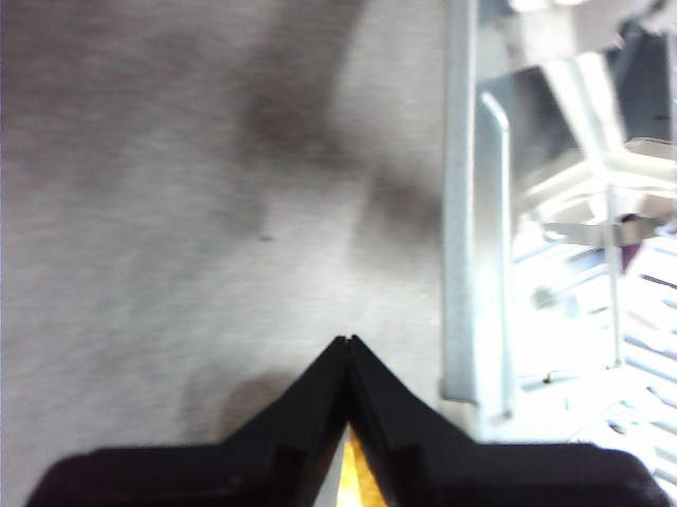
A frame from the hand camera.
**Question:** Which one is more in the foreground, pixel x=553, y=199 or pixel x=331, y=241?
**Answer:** pixel x=331, y=241

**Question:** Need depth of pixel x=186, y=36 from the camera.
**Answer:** 13.0 cm

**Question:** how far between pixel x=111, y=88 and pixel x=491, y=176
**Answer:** 19.0 cm

